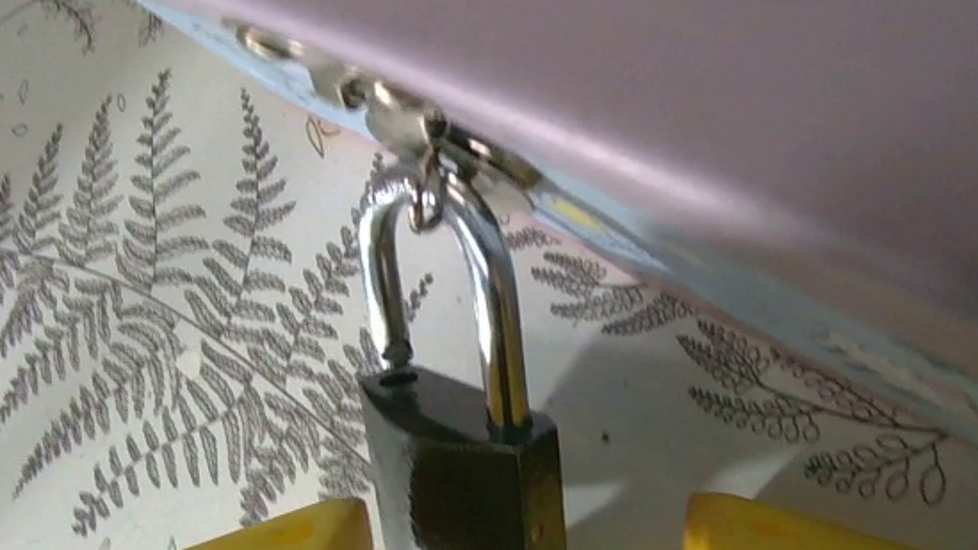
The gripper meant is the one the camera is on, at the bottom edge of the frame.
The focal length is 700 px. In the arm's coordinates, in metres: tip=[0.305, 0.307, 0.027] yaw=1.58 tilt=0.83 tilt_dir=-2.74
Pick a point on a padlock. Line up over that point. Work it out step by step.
Padlock: pixel (471, 508)
Spot straight below the gripper: (528, 531)
Gap right in the picture ≈ -0.002 m
Gap up in the picture ≈ 0.003 m
Picture right, in the arm's axes = (cos(yaw), sin(yaw)) = (cos(1.58), sin(1.58)) = (-0.009, 1.000)
Picture up, in the arm's axes = (-sin(yaw), cos(yaw)) = (-1.000, -0.009)
Move = gap right × picture right + gap up × picture up = -0.002 × (-0.009, 1.000) + 0.003 × (-1.000, -0.009) = (-0.003, -0.002) m
New position = tip + move = (0.305, 0.307) + (-0.003, -0.002) = (0.302, 0.305) m
Length of the move = √((-0.003)² + (-0.002)²) = 0.004 m
Lined up before moving (within 0.02 m)? 0.004 < 0.02, so yes
